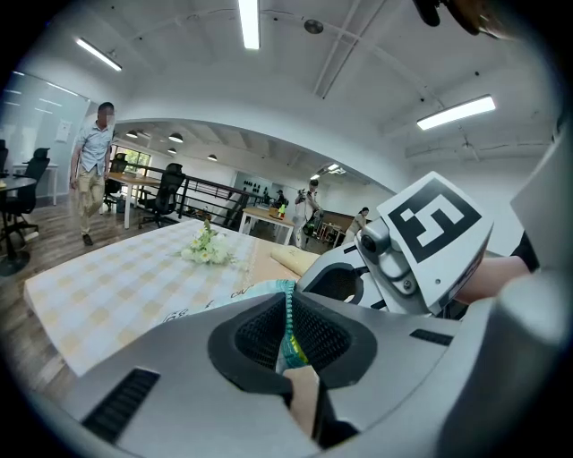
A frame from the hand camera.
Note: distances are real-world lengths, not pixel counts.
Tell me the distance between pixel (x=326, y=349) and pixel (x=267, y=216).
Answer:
Somewhere around 82.4 inches.
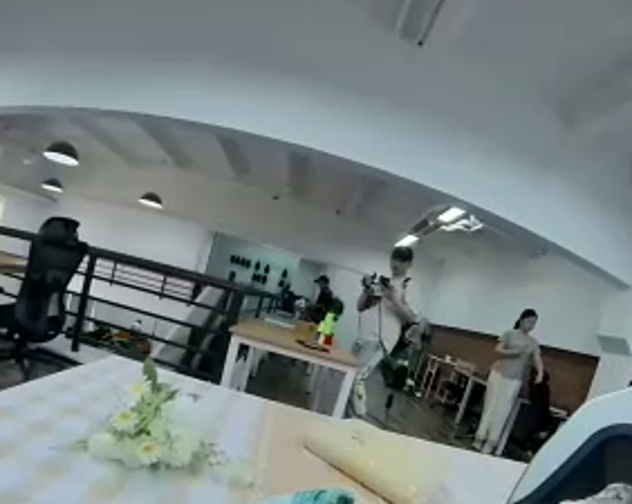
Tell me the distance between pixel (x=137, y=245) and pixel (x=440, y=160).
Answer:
Somewhere around 171.7 inches.
